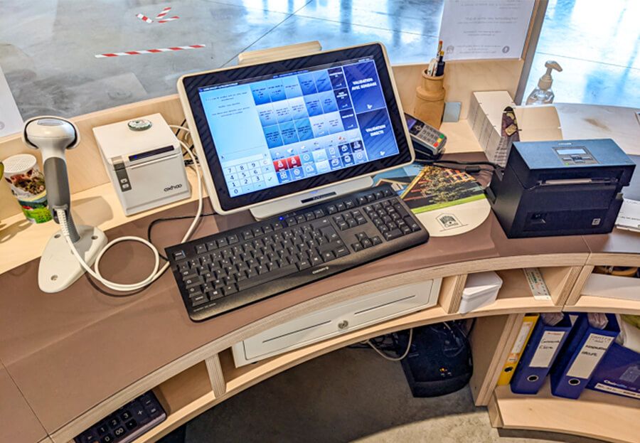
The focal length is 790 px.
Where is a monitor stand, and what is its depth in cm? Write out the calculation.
Pixel: (310, 198)
Opposite edges: (252, 213), (372, 180)
Apparent size = √((372 - 252)² + (213 - 180)²) = 124 px
Real size ≈ 21.7 cm
Depth = focal length · real size / apparent size = 790 · 21.7 / 124 = 138.2 cm
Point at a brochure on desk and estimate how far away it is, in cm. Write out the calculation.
Pixel: (440, 198)
Opposite edges: (377, 174), (486, 218)
Apparent size = √((486 - 377)² + (218 - 174)²) = 118 px
Real size ≈ 20.8 cm
Depth = focal length · real size / apparent size = 790 · 20.8 / 118 = 139.3 cm
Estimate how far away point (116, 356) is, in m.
1.131
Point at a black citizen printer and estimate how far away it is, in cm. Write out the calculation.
Pixel: (560, 187)
Opposite edges: (491, 201), (633, 171)
Apparent size = √((633 - 491)² + (201 - 171)²) = 145 px
Real size ≈ 24.1 cm
Depth = focal length · real size / apparent size = 790 · 24.1 / 145 = 131.3 cm
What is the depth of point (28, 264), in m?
1.267
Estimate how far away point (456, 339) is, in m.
1.785
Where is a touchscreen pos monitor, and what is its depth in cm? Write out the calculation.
Pixel: (295, 128)
Opposite edges: (195, 145), (402, 111)
Apparent size = √((402 - 195)² + (145 - 111)²) = 210 px
Real size ≈ 35.5 cm
Depth = focal length · real size / apparent size = 790 · 35.5 / 210 = 133.5 cm
